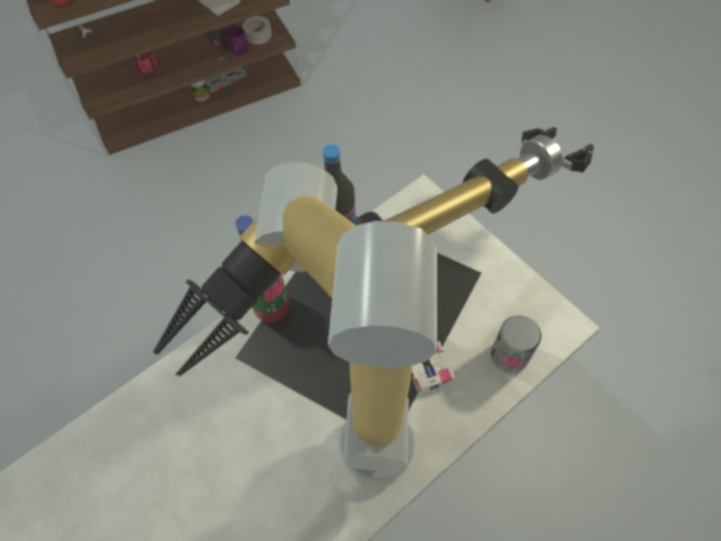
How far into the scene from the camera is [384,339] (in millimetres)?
562

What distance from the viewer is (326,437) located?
3.703 feet

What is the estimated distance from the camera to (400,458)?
3.184 ft

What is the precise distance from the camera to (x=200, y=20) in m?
2.334

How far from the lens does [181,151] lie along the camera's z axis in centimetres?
258.0

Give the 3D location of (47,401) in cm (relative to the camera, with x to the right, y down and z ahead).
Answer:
(-104.4, 43.9, 204.7)

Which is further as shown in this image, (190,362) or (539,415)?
(539,415)

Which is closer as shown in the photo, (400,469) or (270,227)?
(270,227)

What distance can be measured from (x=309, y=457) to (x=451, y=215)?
0.502 m

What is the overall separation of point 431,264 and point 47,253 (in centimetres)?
215.3

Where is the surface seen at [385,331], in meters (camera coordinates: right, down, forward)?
(0.023, 0.054, 0.546)

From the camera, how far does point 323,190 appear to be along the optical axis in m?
0.816

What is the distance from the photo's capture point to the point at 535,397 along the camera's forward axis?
79.68 inches

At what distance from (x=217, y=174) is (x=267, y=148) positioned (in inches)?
9.39

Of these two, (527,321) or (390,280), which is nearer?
(390,280)

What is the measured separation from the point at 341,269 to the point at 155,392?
2.410 ft

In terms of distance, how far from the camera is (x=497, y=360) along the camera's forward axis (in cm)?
116.7
